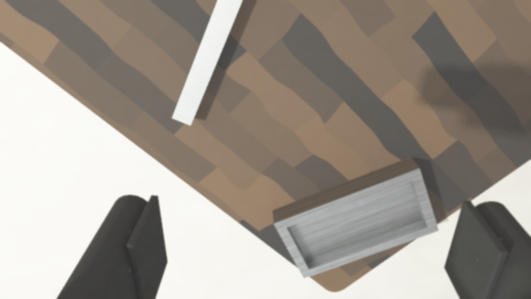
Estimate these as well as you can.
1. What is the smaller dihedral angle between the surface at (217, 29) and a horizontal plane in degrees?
0 deg
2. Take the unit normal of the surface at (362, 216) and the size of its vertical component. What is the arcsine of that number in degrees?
90 deg
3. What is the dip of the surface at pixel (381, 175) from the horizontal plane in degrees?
90 deg
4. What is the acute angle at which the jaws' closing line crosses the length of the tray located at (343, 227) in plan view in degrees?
25 deg
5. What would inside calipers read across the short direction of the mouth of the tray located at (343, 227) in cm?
5.0 cm
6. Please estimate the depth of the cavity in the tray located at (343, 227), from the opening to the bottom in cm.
1.1 cm
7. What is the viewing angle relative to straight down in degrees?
27 deg
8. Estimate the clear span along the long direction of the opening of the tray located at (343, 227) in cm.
10.5 cm
